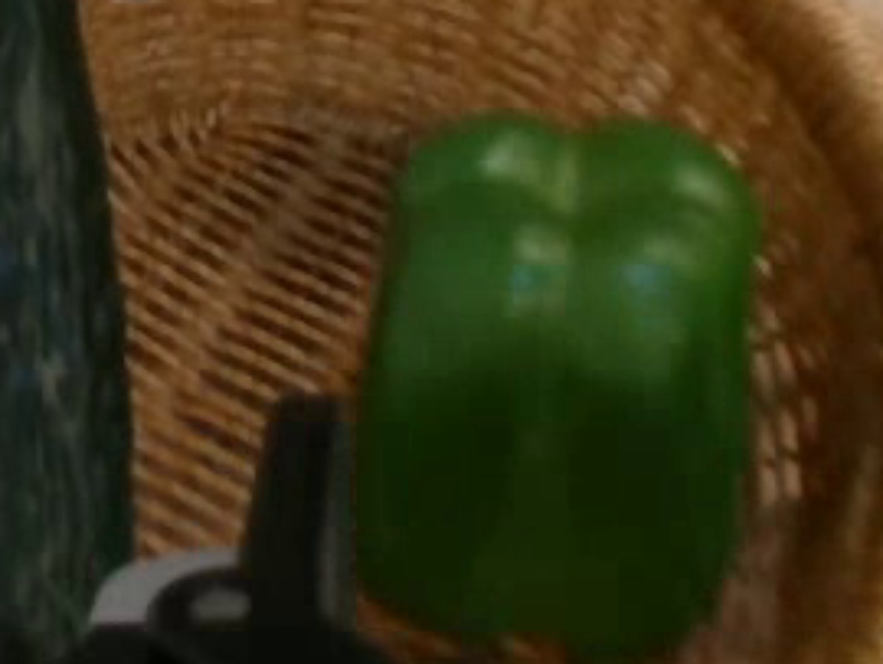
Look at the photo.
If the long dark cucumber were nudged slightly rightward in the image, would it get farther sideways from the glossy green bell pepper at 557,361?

no

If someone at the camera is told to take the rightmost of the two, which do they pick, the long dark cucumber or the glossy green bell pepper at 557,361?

the glossy green bell pepper

